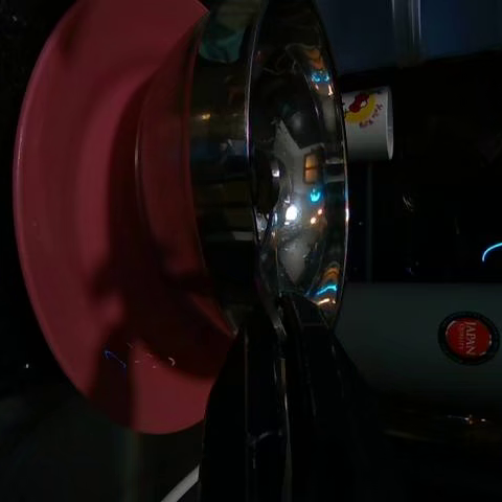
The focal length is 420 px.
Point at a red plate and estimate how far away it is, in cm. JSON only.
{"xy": [129, 335], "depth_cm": 17.1}
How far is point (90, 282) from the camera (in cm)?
15.3
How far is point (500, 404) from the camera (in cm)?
37.2
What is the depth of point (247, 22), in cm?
12.7
